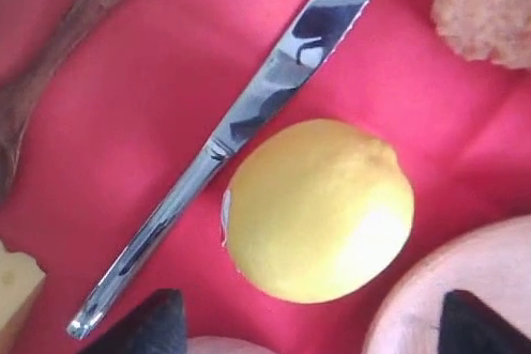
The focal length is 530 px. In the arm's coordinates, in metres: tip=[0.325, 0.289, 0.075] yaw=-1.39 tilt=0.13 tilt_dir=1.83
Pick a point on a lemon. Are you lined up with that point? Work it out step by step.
Lemon: at (318, 204)
Spot straight below the gripper: (329, 254)
Error right in the image ≈ -0.004 m
Error up in the image ≈ 0.014 m
Image right, in the arm's axes = (cos(yaw), sin(yaw)) = (cos(-1.39), sin(-1.39)) = (0.180, -0.984)
Image up, in the arm's axes = (-sin(yaw), cos(yaw)) = (0.984, 0.180)
Move = error right × image right + error up × image up = -0.004 × (0.180, -0.984) + 0.014 × (0.984, 0.180) = (0.013, 0.006) m
Target = tip + move = (0.325, 0.289) + (0.013, 0.006) = (0.338, 0.295) m
Distance to move = √(0.013² + 0.006²) = 0.014 m
Lined up (within 0.02 m)? 0.014 < 0.02, so yes
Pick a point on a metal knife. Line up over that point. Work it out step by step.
Metal knife: at (328, 15)
Spot straight below the gripper: (329, 254)
Error right in the image ≈ -0.008 m
Error up in the image ≈ 0.062 m
Image right, in the arm's axes = (cos(yaw), sin(yaw)) = (cos(-1.39), sin(-1.39)) = (0.180, -0.984)
Image up, in the arm's axes = (-sin(yaw), cos(yaw)) = (0.984, 0.180)
Move = error right × image right + error up × image up = -0.008 × (0.180, -0.984) + 0.062 × (0.984, 0.180) = (0.060, 0.019) m
Target = tip + move = (0.325, 0.289) + (0.060, 0.019) = (0.385, 0.308) m
Distance to move = √(0.060² + 0.019²) = 0.063 m
Lined up already (within 0.02 m)? 0.063 ≥ 0.02, so no
